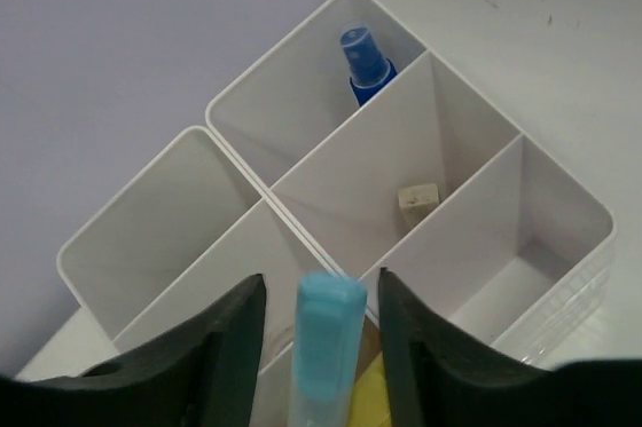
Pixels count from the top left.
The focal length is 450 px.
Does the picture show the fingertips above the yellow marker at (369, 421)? Yes.
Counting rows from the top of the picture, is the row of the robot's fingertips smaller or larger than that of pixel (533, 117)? The row number is larger for the robot's fingertips.
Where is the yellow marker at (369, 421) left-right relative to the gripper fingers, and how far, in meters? 0.017 m to the right, more or less.
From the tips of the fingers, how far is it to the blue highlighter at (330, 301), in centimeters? About 1.0 cm.
